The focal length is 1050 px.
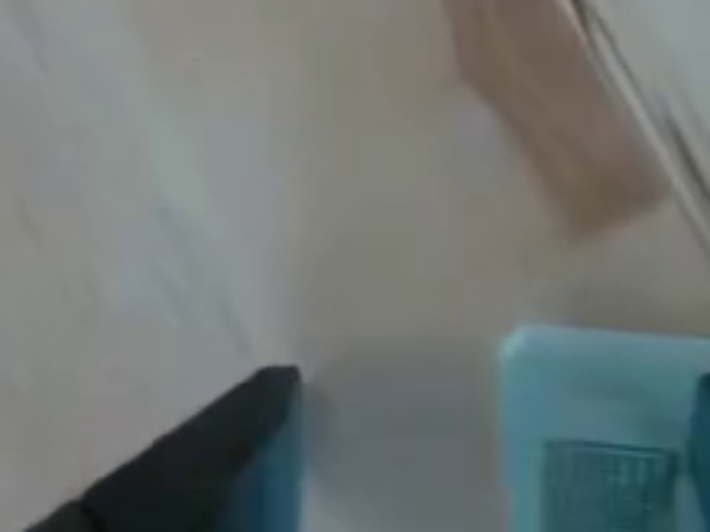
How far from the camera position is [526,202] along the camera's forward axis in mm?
112

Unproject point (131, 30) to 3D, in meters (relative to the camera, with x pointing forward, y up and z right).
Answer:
(0.119, 0.026, -0.025)

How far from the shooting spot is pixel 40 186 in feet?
0.38

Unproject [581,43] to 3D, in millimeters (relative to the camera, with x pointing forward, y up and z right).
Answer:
(114, 24, 25)

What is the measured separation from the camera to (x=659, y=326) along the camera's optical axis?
108mm

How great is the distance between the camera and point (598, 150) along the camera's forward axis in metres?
0.11

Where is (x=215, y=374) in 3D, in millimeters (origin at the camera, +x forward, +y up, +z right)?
(111, -11, -14)

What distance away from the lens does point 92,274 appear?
11.5 cm

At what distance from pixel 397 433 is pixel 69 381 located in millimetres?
35

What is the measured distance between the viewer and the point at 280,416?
0.323ft

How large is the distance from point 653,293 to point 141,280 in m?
0.05

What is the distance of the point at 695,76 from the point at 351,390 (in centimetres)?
5.0

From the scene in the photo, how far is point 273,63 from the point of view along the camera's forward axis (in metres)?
0.12

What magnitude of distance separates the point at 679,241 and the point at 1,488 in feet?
0.25

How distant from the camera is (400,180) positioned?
0.371ft

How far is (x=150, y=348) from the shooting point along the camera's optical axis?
113 mm

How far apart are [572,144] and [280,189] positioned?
0.104 feet

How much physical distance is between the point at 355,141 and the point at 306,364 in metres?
0.03
